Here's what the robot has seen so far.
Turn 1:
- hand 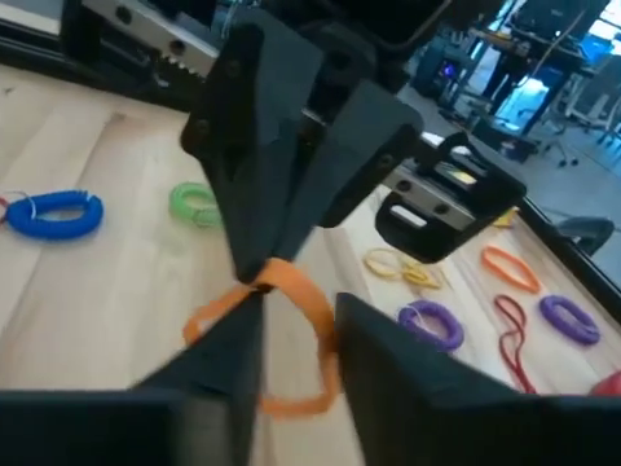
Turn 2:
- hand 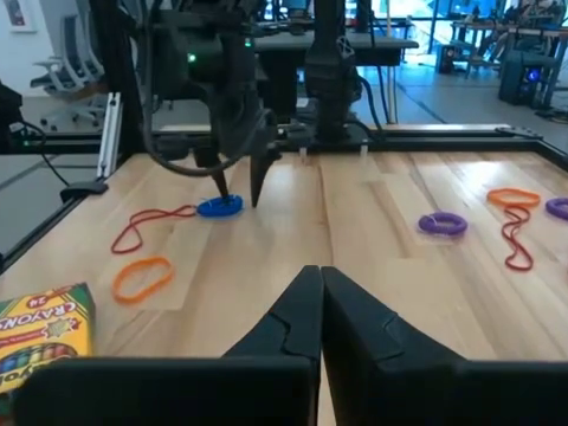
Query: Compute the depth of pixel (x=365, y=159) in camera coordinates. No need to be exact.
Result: 0.7 meters
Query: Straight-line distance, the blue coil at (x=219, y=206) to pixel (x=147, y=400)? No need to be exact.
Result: 0.5 meters
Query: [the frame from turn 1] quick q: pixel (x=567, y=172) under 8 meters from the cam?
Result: yep
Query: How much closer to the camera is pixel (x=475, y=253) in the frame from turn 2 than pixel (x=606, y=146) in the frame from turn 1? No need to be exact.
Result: 4.0 meters
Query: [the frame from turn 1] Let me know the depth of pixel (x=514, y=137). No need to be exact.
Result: 3.9 meters
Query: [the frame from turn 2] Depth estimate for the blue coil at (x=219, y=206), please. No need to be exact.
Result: 0.5 meters
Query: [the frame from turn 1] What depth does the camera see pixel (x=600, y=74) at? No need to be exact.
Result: 4.0 meters
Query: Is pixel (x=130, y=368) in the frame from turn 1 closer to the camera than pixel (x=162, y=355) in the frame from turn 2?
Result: yep
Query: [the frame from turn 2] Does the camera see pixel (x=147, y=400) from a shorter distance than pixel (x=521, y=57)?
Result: yep
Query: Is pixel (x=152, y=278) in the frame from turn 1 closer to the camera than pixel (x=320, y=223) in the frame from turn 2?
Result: yep
